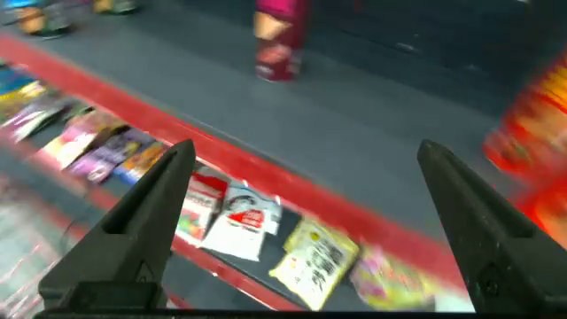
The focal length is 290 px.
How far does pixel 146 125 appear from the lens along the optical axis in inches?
15.87

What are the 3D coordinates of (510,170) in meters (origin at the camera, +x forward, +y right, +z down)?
(0.376, 0.289, 0.011)

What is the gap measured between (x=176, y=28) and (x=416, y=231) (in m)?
0.54

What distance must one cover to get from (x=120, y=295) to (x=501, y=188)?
42.2cm

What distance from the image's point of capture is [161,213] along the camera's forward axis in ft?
0.30

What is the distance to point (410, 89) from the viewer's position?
0.50 m

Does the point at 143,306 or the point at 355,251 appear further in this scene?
the point at 355,251

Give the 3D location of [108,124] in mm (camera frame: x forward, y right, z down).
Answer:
(878, -535, -112)

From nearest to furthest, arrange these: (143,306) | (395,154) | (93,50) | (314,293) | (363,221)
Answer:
(143,306), (363,221), (395,154), (93,50), (314,293)

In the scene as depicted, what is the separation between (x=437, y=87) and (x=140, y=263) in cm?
53.5

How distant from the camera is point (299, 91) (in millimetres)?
455

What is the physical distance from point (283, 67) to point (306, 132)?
0.405 ft

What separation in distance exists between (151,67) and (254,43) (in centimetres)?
19.3

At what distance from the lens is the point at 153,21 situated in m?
0.57

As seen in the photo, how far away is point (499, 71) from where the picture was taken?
1.508 ft

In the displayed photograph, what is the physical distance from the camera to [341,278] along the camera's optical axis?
67.8cm

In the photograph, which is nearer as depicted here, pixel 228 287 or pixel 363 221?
pixel 363 221

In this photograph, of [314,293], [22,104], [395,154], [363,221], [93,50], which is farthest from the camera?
[22,104]

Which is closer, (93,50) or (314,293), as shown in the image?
(93,50)

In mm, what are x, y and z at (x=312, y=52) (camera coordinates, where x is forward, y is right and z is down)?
(532, 49, -199)

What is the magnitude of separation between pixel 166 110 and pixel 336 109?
0.24 meters

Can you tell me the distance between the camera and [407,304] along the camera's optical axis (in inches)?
24.13

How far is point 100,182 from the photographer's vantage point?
778mm
